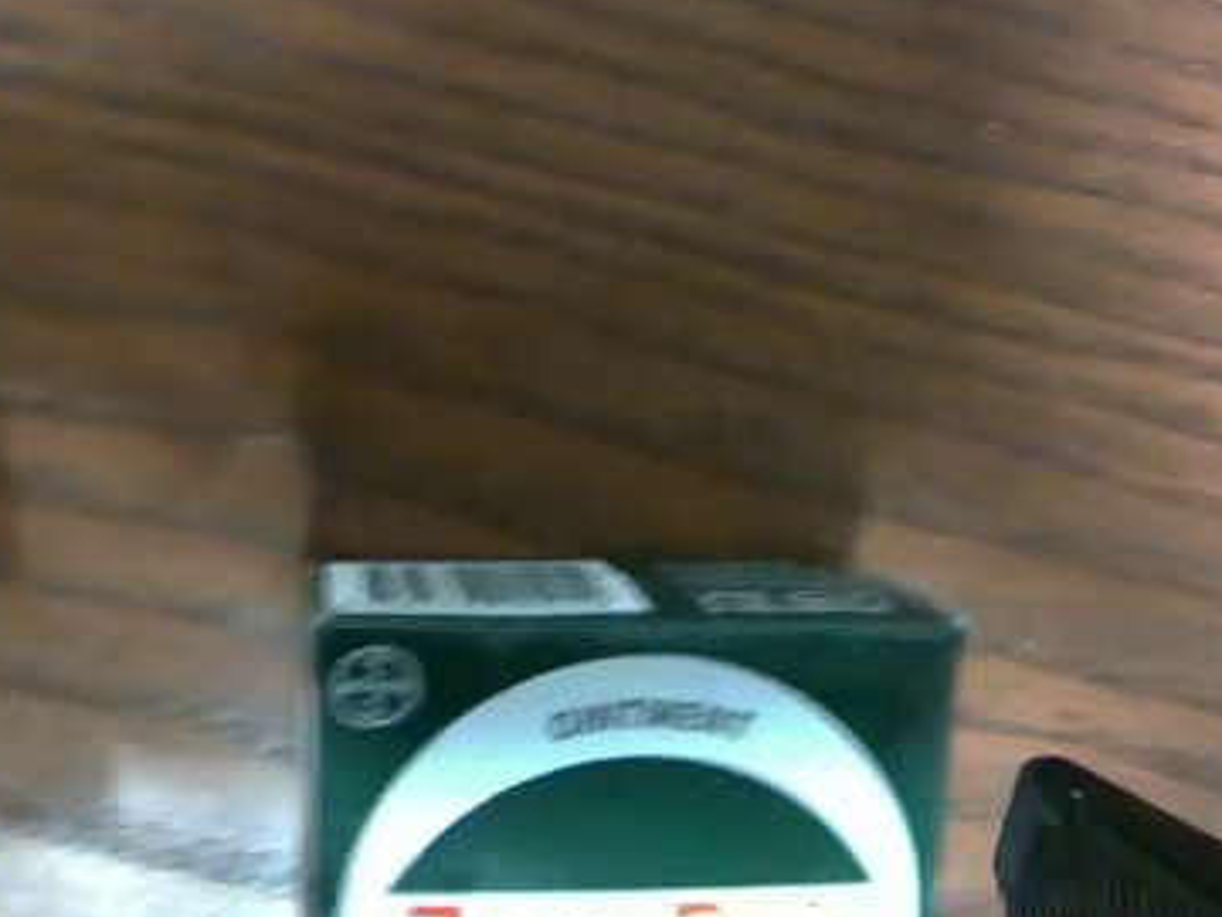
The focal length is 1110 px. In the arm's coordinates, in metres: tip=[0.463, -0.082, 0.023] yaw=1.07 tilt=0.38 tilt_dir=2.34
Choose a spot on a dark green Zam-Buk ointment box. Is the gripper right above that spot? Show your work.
Dark green Zam-Buk ointment box: pixel (636, 742)
Going straight down, the gripper lands at: (435, 792)
Error right in the picture ≈ 0.019 m
Error up in the picture ≈ 0.005 m
Picture right, in the arm's axes = (cos(yaw), sin(yaw)) = (cos(1.07), sin(1.07)) = (0.480, 0.877)
Picture up, in the arm's axes = (-sin(yaw), cos(yaw)) = (-0.877, 0.480)
Move = error right · picture right + error up · picture up = 0.019 · (0.480, 0.877) + 0.005 · (-0.877, 0.480) = (0.005, 0.019) m
New position = tip + move = (0.463, -0.082) + (0.005, 0.019) = (0.468, -0.063) m
Length of the move = √(0.005² + 0.019²) = 0.01965 m
Lined up (within 0.02 m)? 0.01965 < 0.02, so yes
